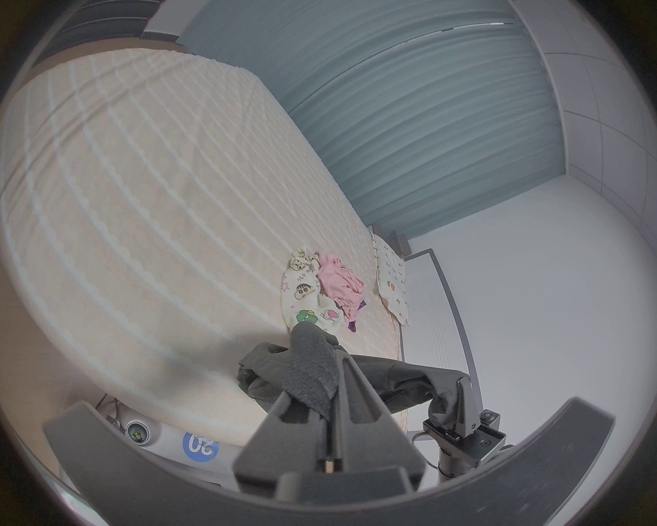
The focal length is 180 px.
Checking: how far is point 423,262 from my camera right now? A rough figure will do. 1.49m
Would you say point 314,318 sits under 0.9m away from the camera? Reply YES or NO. YES
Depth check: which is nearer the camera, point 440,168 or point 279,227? point 279,227
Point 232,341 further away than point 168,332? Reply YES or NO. YES
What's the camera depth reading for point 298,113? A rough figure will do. 1.21m
